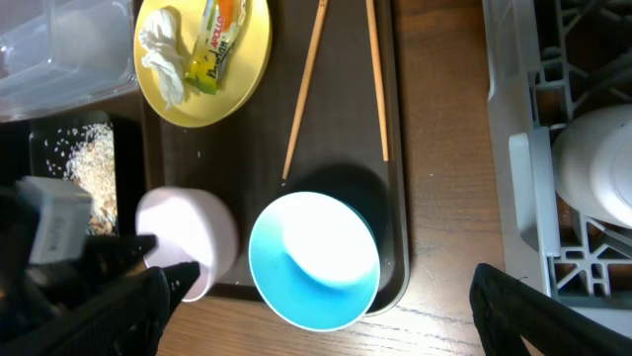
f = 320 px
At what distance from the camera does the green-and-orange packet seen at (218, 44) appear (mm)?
340 mm.
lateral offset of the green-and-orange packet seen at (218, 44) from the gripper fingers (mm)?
Left by 103 mm.
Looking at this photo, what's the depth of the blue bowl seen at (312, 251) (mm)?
314 mm.
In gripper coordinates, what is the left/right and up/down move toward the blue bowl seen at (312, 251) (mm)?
Left by 2 mm / down by 126 mm.
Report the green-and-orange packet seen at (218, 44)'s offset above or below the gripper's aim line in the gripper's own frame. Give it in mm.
Up by 57 mm.
